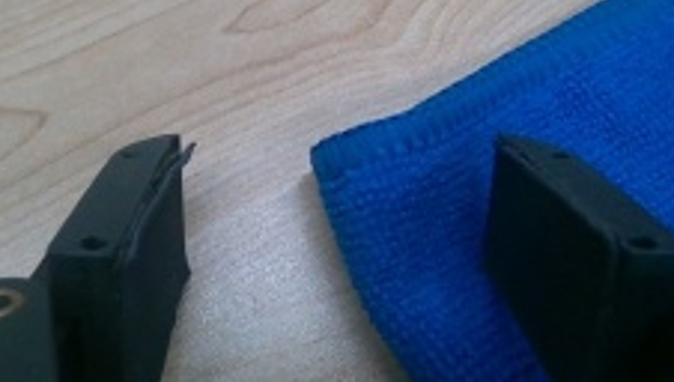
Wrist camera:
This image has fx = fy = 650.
Measured from the camera, is the spot at pixel 70,231 farther than the spot at pixel 10,186? (Y/N) Answer: N
I'd like the distance from the camera to the spot at pixel 424,204. Answer: It's about 0.097 metres away.
What's the depth to the spot at pixel 493,91? Answer: I'd estimate 0.107 metres.
The spot at pixel 10,186 to the spot at pixel 424,204, how far? Answer: Estimated: 0.070 metres.
Guess how far the spot at pixel 591,120 is from the lens. Answer: Approximately 0.108 metres.
How far does the spot at pixel 156,252 lie from the point of view of this shot? Answer: It's 0.077 metres away.
How far do you reckon the spot at pixel 70,231 is from the spot at pixel 591,120? Answer: Just about 0.082 metres.
